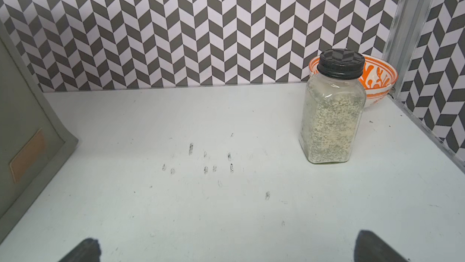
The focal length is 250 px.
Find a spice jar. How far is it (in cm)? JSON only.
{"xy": [332, 114], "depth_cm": 26.3}
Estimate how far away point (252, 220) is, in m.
0.249
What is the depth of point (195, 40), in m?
0.466
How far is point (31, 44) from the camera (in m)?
0.477
